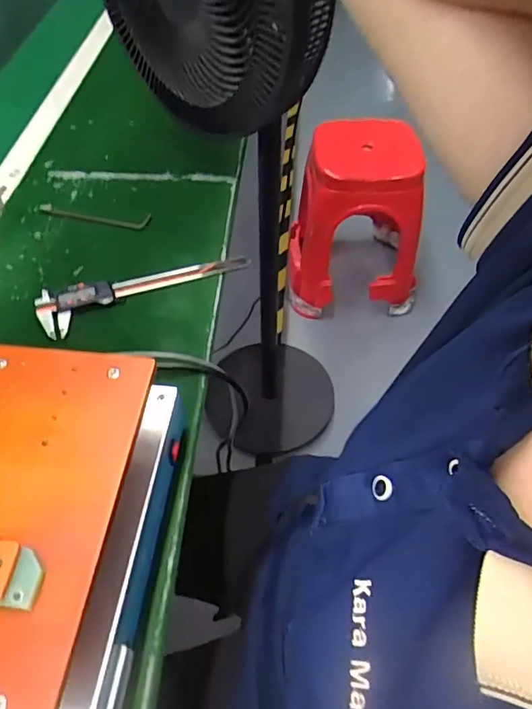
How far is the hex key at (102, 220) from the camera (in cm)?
66.1
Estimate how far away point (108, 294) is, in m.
0.567
